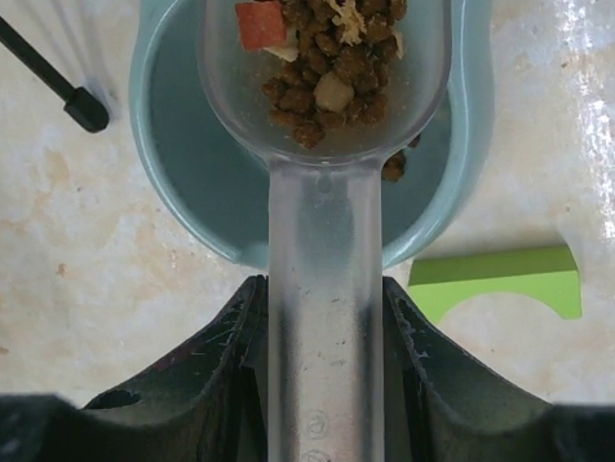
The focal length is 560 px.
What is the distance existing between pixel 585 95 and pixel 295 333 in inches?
7.20

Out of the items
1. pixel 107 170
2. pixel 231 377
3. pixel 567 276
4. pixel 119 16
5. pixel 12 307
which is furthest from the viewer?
pixel 12 307

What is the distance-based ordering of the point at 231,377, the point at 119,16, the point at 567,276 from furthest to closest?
the point at 119,16, the point at 567,276, the point at 231,377

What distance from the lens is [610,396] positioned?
0.933 feet

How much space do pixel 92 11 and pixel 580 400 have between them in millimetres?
316

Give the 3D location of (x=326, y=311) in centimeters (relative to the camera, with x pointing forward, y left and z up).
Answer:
(11.6, -0.4, -1.6)

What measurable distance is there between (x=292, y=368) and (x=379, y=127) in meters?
0.052

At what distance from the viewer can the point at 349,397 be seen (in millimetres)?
114

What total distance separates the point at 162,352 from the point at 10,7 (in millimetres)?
205

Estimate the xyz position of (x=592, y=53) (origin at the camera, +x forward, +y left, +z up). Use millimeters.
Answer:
(221, -118, 73)

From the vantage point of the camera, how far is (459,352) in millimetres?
94

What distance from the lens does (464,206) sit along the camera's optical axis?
26.0cm

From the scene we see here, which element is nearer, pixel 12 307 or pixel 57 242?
pixel 57 242

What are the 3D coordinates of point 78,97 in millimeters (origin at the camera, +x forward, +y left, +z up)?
(273, 110, 64)

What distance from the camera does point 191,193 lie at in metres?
0.244

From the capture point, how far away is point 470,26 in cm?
18.6

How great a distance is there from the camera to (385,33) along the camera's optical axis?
11.0 cm

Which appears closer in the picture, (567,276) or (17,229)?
(567,276)

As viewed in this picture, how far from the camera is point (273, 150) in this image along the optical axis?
0.379ft

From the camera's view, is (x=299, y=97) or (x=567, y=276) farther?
(x=567, y=276)

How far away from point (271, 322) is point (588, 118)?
0.187 metres

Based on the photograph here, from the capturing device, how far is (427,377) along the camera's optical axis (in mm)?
81

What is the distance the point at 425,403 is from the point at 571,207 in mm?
212
